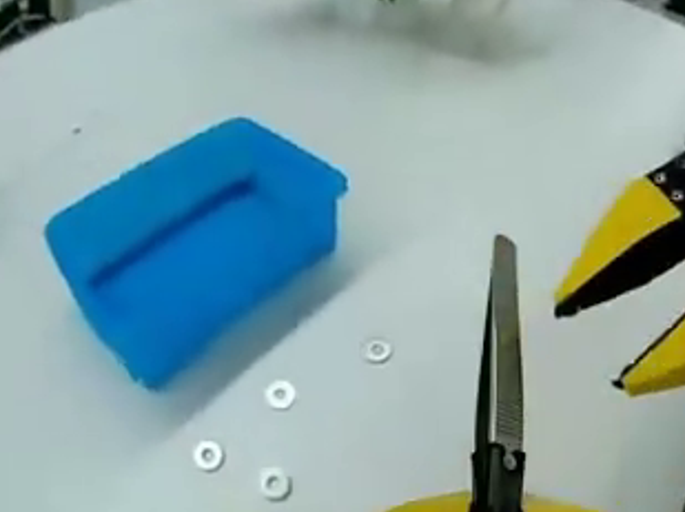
**Question:** Estimate, in the real 3D scene, the distance from point (211,251) to point (116,222). (Unit: cm) Tell me briefly.
**Answer:** 7.1 centimetres or so.

**Question:** Nearer to camera: point (615,14), or point (402,32)? Tell me briefly.
**Answer:** point (402,32)

**Question:** Point (131,151) is how far from the camera? (Unit: cm) Tell me briefly.
**Answer:** It's 39.8 centimetres away.

**Question:** Depth check: which is nearer the camera, point (597,80) or point (116,222)? Tell me briefly.
**Answer:** Closer: point (116,222)

**Question:** Checking: how far is point (211,251) from my camera right now? (Unit: cm) Tell me briefly.
**Answer:** 30.7 centimetres, roughly.

